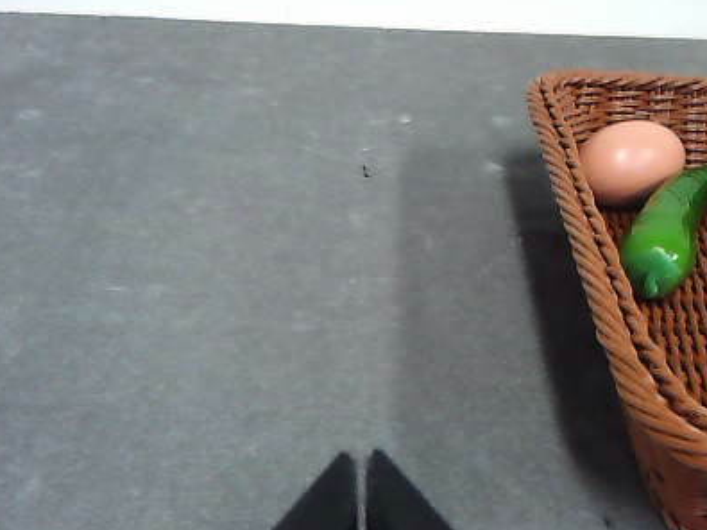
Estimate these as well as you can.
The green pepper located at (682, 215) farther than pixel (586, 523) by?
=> approximately 9.6 centimetres
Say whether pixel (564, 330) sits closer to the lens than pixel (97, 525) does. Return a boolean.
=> false
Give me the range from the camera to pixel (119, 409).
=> approximately 30.2 centimetres
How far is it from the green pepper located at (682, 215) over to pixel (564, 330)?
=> approximately 7.4 centimetres
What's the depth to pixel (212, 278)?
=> approximately 37.9 centimetres
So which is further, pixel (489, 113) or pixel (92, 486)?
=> pixel (489, 113)
